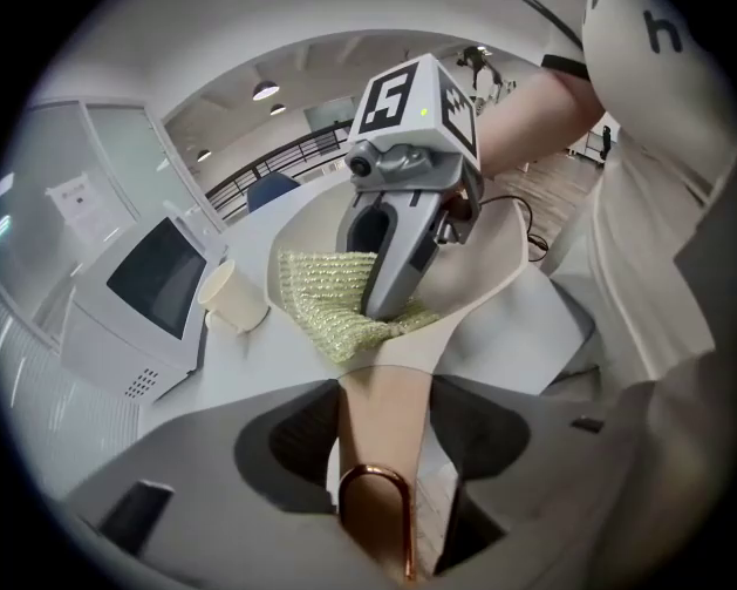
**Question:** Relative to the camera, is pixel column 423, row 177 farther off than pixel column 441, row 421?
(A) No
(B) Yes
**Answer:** (B)

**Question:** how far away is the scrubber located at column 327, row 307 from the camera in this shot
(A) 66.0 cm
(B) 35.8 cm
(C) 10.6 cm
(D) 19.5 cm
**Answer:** (C)

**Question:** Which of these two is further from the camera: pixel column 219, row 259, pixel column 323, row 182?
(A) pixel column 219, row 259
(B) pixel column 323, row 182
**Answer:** (B)

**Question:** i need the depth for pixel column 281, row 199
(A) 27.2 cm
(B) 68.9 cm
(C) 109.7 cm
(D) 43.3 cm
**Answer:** (B)

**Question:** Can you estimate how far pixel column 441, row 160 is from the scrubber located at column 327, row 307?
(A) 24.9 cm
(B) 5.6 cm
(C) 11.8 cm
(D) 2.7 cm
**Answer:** (C)

